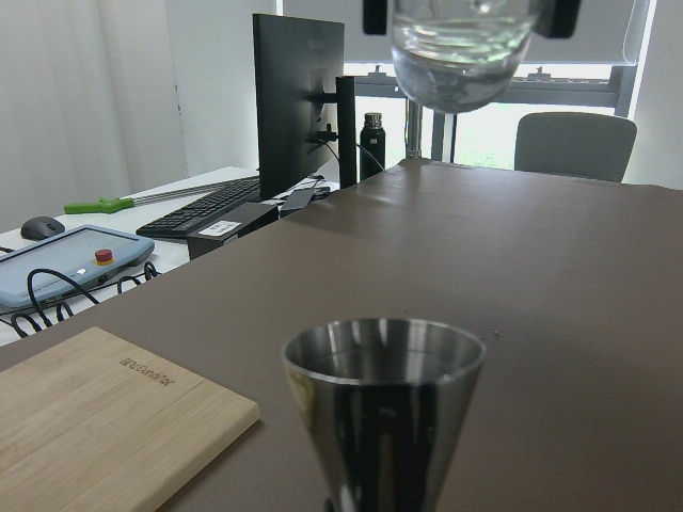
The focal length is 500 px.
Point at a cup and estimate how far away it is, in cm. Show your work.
Location: (459, 50)
Edge pixels: (393, 56), (523, 56)
Size in the image = 523 − 393 = 130 px
True size ≈ 4.3 cm
Distance = focal length × true size / size in the image = 500 × 4.3 / 130 = 16.5 cm
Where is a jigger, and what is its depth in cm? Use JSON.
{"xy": [382, 386], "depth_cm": 9.7}
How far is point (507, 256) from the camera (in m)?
0.75
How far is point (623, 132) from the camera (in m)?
1.86
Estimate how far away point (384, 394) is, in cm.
9.8
